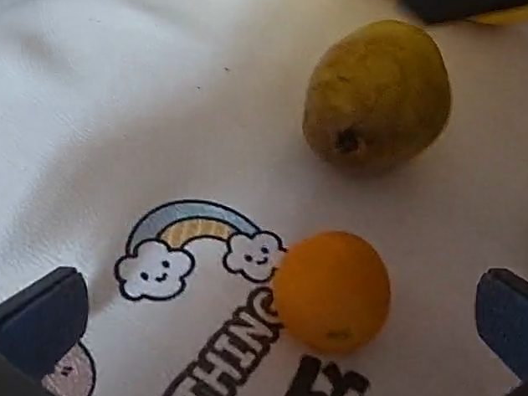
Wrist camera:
From which side should air be blown at the green-brown pear to move it toward the photo's middle, right or left? Answer in JSON. Answer: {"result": "right"}
Left or right: which direction should I push the green-brown pear to widen its gap from the photo's centre line? Answer in JSON. Answer: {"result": "right"}
